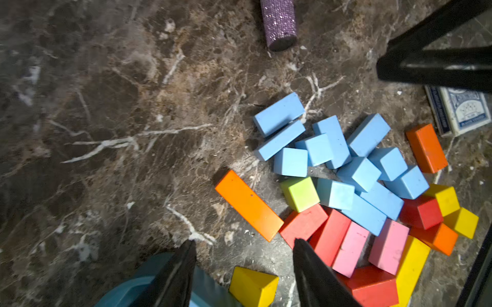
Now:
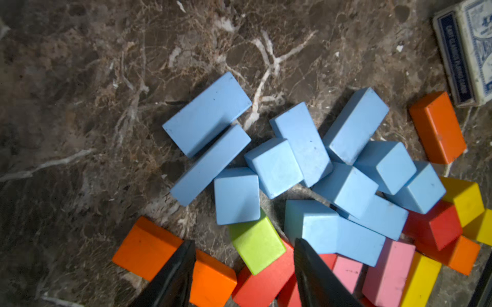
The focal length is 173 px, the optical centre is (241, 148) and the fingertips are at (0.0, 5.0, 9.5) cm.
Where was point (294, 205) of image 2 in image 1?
[324, 179]
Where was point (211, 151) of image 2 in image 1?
[282, 132]
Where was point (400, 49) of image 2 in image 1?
[399, 93]
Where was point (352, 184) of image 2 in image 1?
[364, 168]
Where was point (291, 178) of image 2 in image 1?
[327, 156]
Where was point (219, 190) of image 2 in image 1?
[285, 154]
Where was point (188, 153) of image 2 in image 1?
[265, 133]
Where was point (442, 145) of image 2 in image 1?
[429, 159]
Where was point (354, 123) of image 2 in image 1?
[366, 133]
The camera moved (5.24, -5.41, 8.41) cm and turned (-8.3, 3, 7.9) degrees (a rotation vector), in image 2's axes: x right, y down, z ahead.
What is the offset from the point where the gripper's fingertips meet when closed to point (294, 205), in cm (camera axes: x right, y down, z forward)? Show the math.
In image 1: (324, 179)
Lens distortion: small
Corrected for the turn = (324, 179) rotated by (8.3, -3, -7.9) degrees = (314, 143)
Disparity in y = 143 − 205 = -62 px
Pixels from centre = 143 − 148 = -5 px
Depth = (focal length × move down − pixels from centre × move ahead) ÷ disparity = (173 × (-5.41) − (-5) × 8.41) ÷ (-62) = (-935.93 − (-42.05)) ÷ (-62) = -893.88 ÷ (-62) = 14.4 cm
Right of the camera ≈ 4.4 cm
Down from the camera ≈ 4.4 cm
Offset = (right, down, depth) − fingertips = (4.4, 4.4, 14.4) − (0.0, 5.0, 9.5) = (4.4, -0.6, 4.9) cm
Would closing now pinch that exact spot? no
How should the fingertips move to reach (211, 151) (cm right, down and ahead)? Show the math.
In image 1: (282, 132)
Lens distortion: small
Corrected for the turn = (282, 132) rotated by (8.3, -3, -7.9) degrees = (269, 102)
Disparity in x = 269 − 211 = 58 px
Pixels from centre = 269 − 241 = 28 px
Depth = (focal length × move right − pixels from centre × move ahead) ÷ disparity = (173 × 5.24 − 28 × 8.41) ÷ 58 = (906.52 − 235.48) ÷ 58 = 671.04 ÷ 58 = 11.6 cm
Right of the camera = (x − centre x) × depth ÷ focal length = (211 − 241) × 11.6 ÷ 173 = -2.0 cm
Down from the camera = (y − centre y) × depth ÷ focal length = (151 − 148) × 11.6 ÷ 173 = 0.2 cm
Offset = (right, down, depth) − fingertips = (-2.0, 0.2, 11.6) − (0.0, 5.0, 9.5) = (-2.0, -4.8, 2.1) cm
Would closing now pinch that exact spot? no
